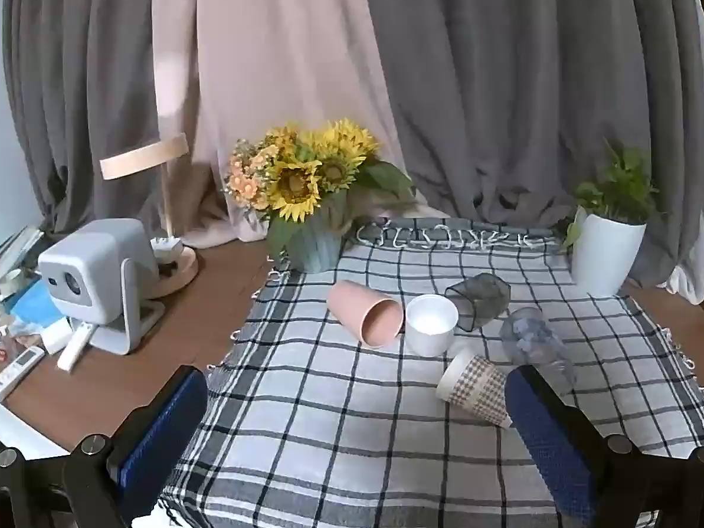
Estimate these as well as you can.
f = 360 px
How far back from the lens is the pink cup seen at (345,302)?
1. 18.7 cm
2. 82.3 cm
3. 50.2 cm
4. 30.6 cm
3. 50.2 cm
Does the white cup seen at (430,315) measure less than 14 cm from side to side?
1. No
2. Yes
2. Yes
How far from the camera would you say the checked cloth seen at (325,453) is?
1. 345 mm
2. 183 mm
1. 345 mm
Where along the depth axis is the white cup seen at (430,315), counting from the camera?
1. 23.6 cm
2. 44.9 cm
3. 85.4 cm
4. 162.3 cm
2. 44.9 cm
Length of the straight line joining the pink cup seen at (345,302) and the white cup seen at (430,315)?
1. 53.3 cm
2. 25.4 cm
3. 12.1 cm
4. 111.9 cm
3. 12.1 cm
